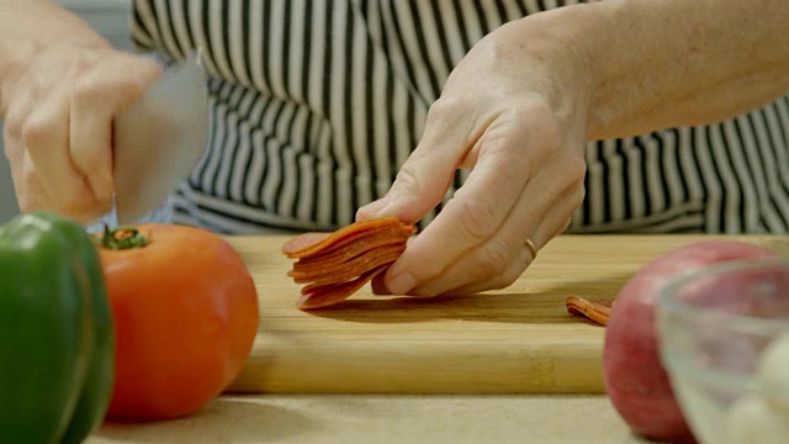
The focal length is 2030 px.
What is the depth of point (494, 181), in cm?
98.1
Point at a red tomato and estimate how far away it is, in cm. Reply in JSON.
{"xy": [176, 318], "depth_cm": 82.1}
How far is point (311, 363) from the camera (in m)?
0.90
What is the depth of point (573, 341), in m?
0.91
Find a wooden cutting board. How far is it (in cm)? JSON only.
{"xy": [450, 324], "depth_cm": 95.1}
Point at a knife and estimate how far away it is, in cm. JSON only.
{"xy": [159, 141], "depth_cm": 105.1}
